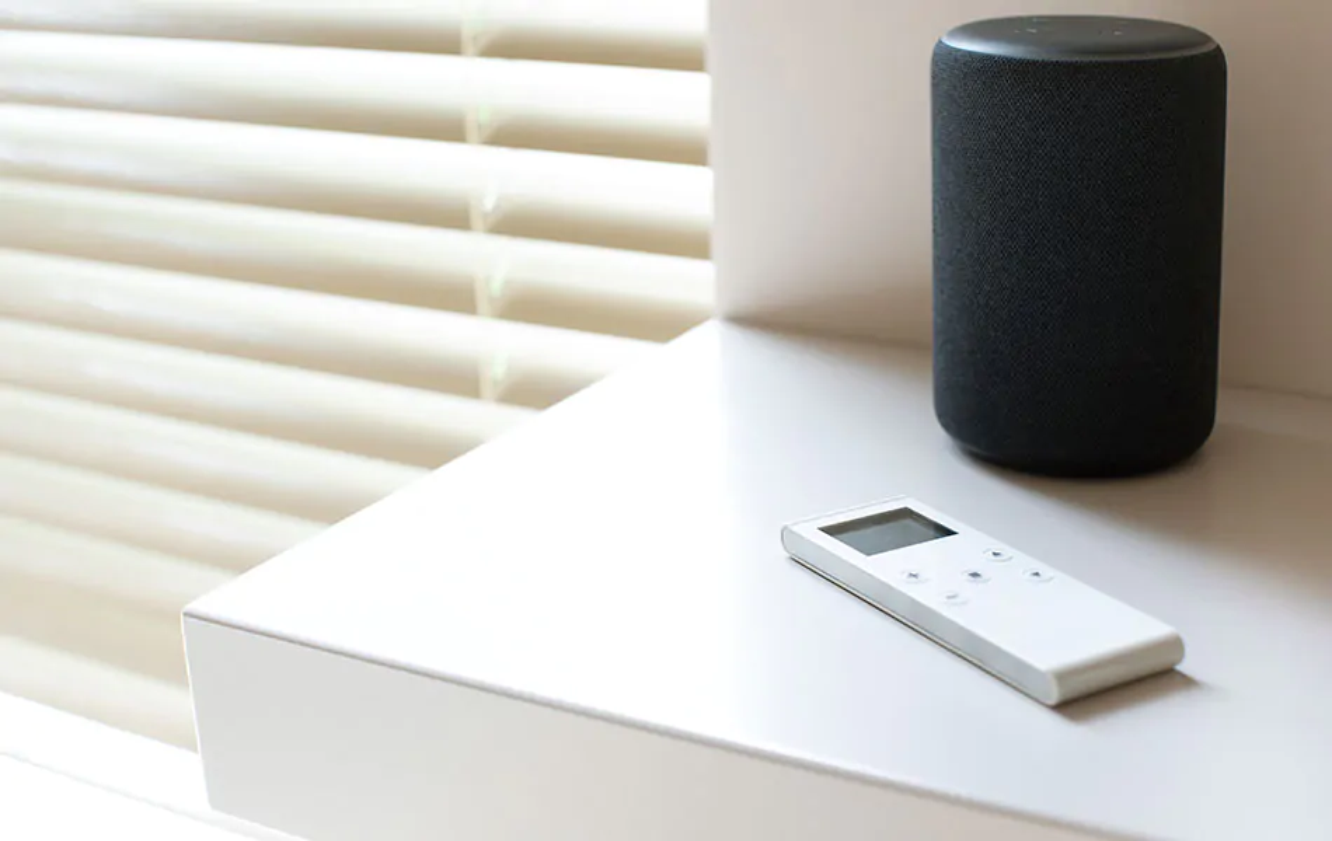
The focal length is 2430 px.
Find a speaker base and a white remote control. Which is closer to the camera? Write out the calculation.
Speaker base: at (1081, 467), depth: about 83.8 cm
White remote control: at (984, 600), depth: about 73.5 cm
Comparison: 73.5 < 83.8
Closer to the camera: white remote control
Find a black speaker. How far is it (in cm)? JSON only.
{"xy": [1080, 240], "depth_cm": 82.0}
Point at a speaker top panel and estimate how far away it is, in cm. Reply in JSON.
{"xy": [1080, 38], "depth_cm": 82.5}
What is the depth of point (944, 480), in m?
0.85
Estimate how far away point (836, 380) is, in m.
0.95
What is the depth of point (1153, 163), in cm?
81.4
